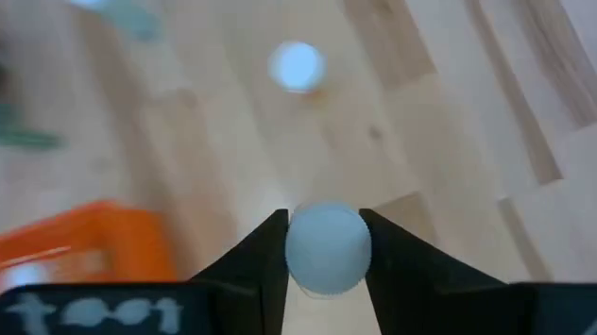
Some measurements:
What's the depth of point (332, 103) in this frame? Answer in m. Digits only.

0.229

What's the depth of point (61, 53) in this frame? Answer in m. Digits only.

0.275

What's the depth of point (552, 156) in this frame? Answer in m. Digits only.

0.200

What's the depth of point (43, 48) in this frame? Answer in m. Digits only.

0.279

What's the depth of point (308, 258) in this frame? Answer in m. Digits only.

0.086

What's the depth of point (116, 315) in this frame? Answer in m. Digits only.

0.035

